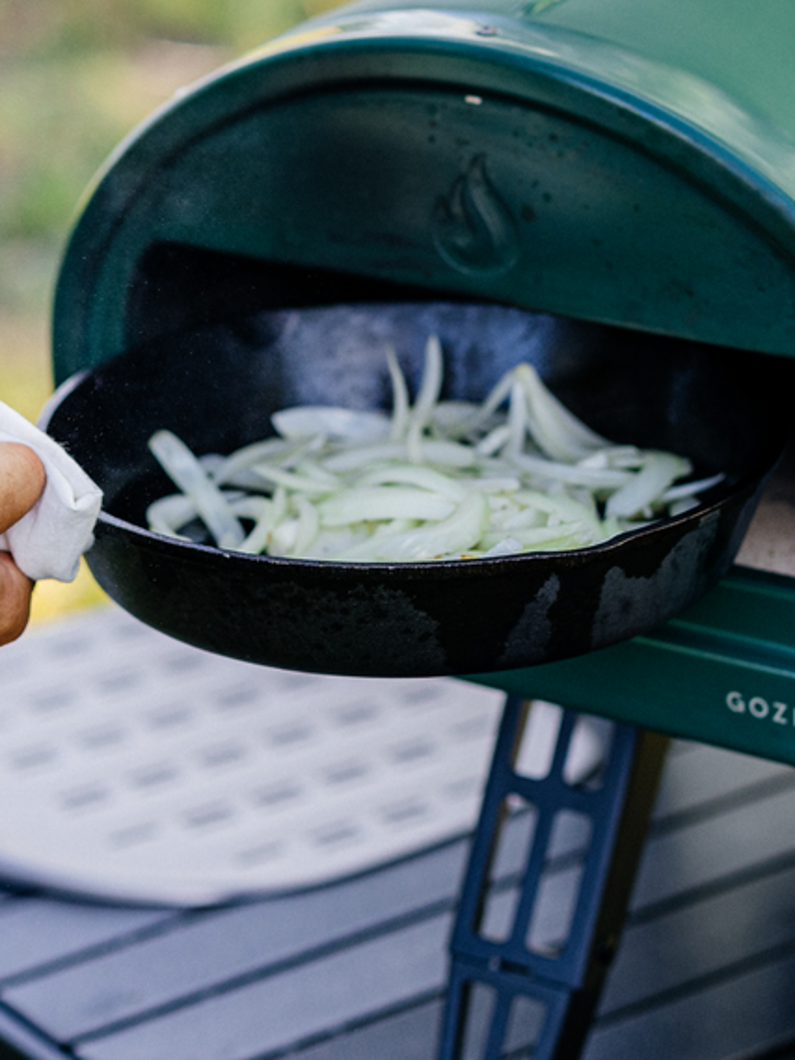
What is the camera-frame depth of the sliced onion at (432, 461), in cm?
204.1
